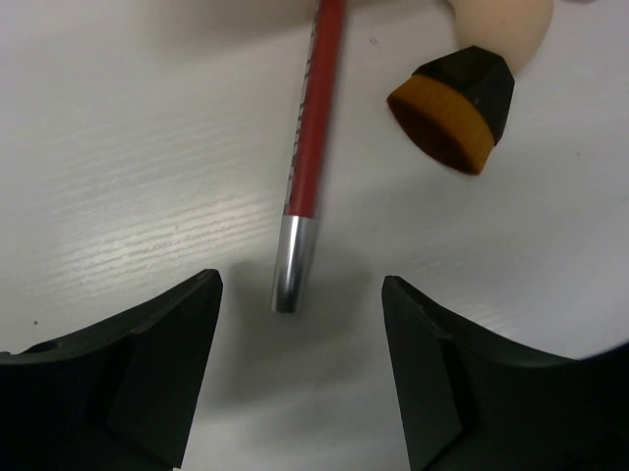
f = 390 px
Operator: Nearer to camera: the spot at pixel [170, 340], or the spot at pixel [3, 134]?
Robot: Should be the spot at pixel [170, 340].
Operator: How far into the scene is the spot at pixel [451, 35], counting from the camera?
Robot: I'd estimate 16.5 cm.
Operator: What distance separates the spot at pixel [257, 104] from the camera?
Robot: Depth: 16.2 cm.
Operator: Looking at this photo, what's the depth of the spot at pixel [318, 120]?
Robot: Depth: 15.4 cm.
